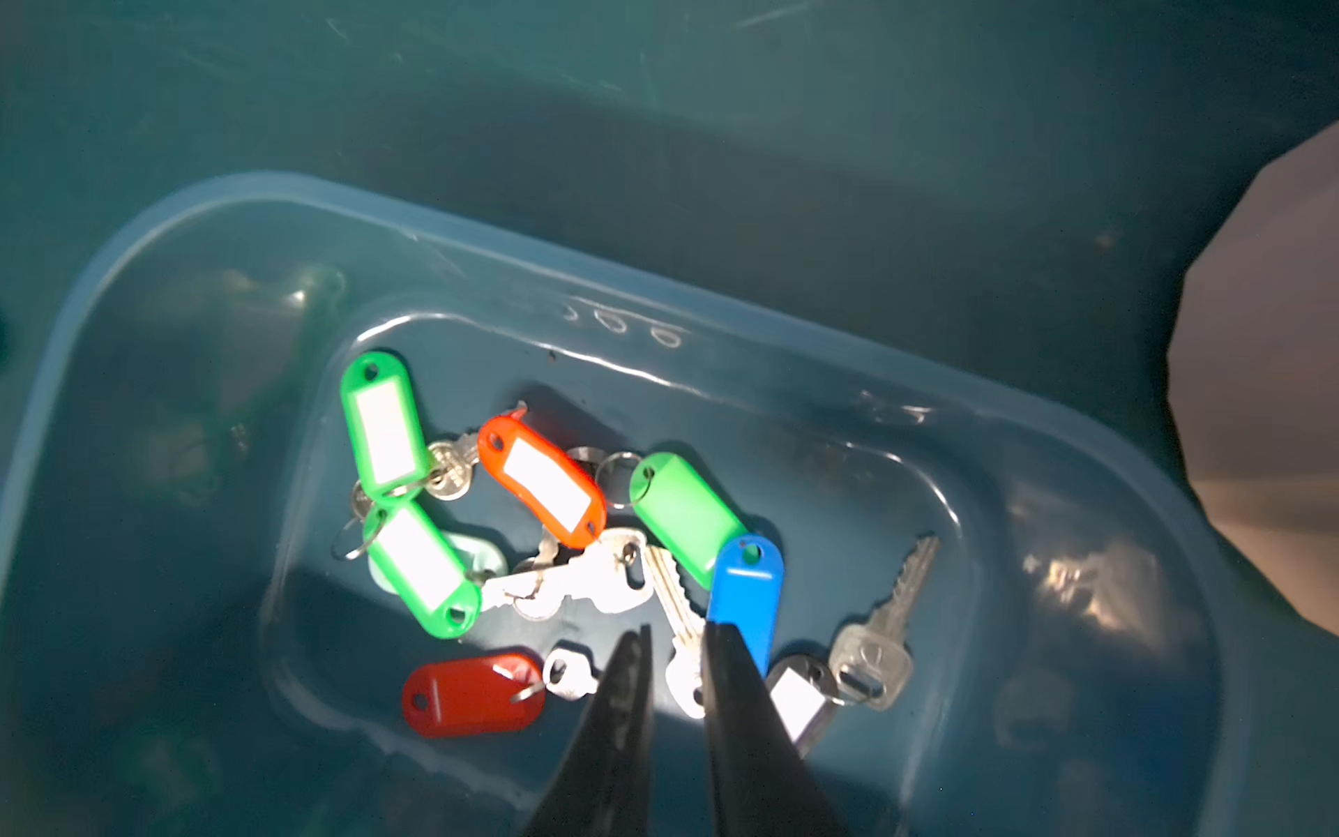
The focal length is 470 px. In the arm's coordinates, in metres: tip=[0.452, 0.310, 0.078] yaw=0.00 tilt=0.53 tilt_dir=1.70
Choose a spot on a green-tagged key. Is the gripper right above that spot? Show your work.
Green-tagged key: at (681, 510)
Spot straight below the gripper: (695, 587)
Error right in the image: about -0.005 m
Error up in the image: about 0.024 m
Image right, in the arm's axes = (cos(yaw), sin(yaw)) = (cos(0.00), sin(0.00)) = (1.000, 0.000)
Image up, in the arm's axes = (-sin(yaw), cos(yaw)) = (0.000, 1.000)
Move = error right * image right + error up * image up = -0.005 * (1.000, 0.000) + 0.024 * (0.000, 1.000) = (-0.005, 0.024) m
New position = tip + move = (0.452, 0.310) + (-0.005, 0.024) = (0.447, 0.334) m
Distance to move = sqrt((-0.005)^2 + 0.024^2) = 0.025 m
Lined up (within 0.02 m)? 0.025 >= 0.02, so no
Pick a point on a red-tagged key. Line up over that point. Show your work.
Red-tagged key: at (476, 695)
Spot straight below the gripper: (695, 587)
Error right in the image: about -0.071 m
Error up in the image: about -0.034 m
Image right, in the arm's axes = (cos(yaw), sin(yaw)) = (cos(0.00), sin(0.00)) = (1.000, 0.000)
Image up, in the arm's axes = (-sin(yaw), cos(yaw)) = (0.000, 1.000)
Move = error right * image right + error up * image up = -0.071 * (1.000, 0.000) + (-0.034) * (0.000, 1.000) = (-0.071, -0.034) m
New position = tip + move = (0.452, 0.310) + (-0.071, -0.034) = (0.381, 0.276) m
Distance to move = sqrt((-0.071)^2 + (-0.034)^2) = 0.079 m
Already lined up (within 0.02 m)? 0.079 >= 0.02, so no
